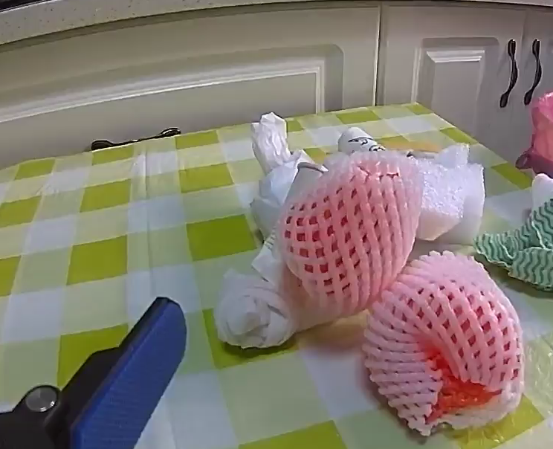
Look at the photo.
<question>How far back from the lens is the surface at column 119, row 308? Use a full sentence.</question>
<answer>From the viewpoint of this photo, the surface at column 119, row 308 is 335 millimeters away.</answer>
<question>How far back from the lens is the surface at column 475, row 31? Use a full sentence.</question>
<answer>From the viewpoint of this photo, the surface at column 475, row 31 is 655 millimeters away.</answer>
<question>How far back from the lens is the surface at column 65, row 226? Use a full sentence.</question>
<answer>From the viewpoint of this photo, the surface at column 65, row 226 is 432 millimeters away.</answer>
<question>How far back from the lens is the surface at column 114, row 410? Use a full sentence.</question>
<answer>From the viewpoint of this photo, the surface at column 114, row 410 is 86 millimeters away.</answer>
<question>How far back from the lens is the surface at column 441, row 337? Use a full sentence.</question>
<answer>From the viewpoint of this photo, the surface at column 441, row 337 is 222 millimeters away.</answer>
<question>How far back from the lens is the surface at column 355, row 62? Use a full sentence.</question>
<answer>From the viewpoint of this photo, the surface at column 355, row 62 is 639 millimeters away.</answer>
